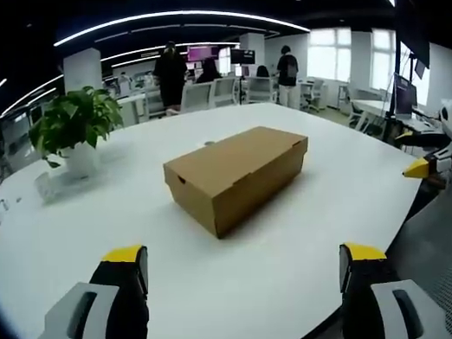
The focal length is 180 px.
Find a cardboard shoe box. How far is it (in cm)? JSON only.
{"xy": [219, 182], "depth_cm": 27.0}
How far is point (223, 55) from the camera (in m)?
5.892
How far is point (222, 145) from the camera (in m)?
0.389
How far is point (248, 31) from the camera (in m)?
5.326
